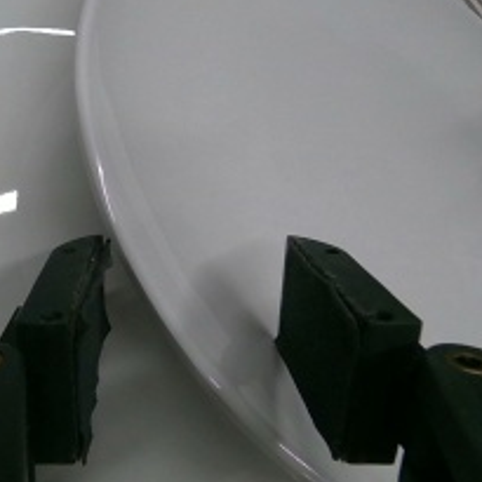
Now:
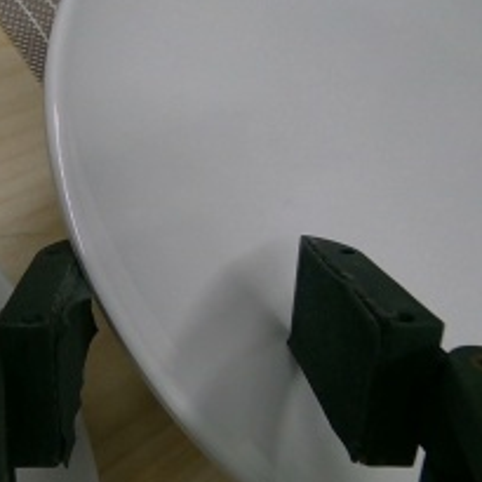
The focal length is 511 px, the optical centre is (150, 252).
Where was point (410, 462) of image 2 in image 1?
on the gripper
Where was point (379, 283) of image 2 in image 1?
on the gripper
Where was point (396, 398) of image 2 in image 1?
on the gripper
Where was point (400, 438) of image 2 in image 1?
on the gripper
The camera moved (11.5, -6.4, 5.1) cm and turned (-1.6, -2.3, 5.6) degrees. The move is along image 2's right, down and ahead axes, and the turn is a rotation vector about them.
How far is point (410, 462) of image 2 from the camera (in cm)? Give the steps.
In image 1: it moves with the camera, so can't triangulate
Depth ≈ 7.3 cm
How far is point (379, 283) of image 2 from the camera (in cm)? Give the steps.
In image 1: it moves with the camera, so can't triangulate
Depth ≈ 7.7 cm
